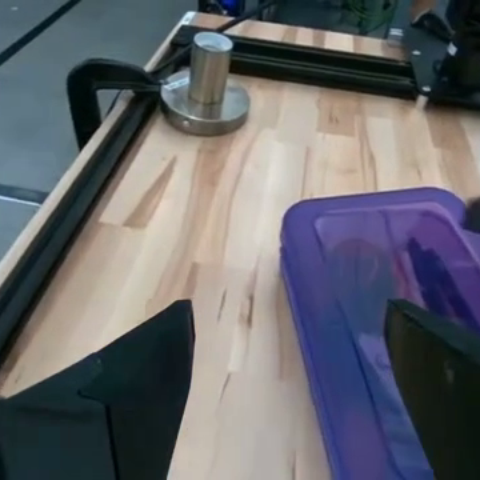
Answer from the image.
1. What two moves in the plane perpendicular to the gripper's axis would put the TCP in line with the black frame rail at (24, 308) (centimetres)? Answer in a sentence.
The gripper should go 17 centimeters to the left and 8 centimeters down.
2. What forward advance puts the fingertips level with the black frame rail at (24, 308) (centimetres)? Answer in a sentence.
It's 16 centimeters.
